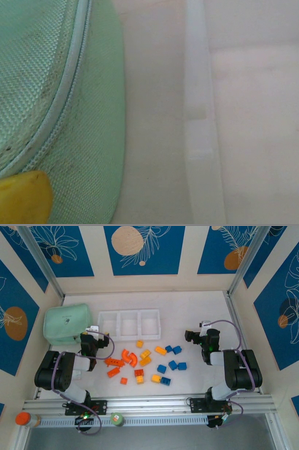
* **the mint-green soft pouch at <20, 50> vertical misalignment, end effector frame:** up by 3.1 centimetres
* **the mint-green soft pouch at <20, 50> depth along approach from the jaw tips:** 4.3 centimetres
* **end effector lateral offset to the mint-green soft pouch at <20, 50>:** left by 7.2 centimetres
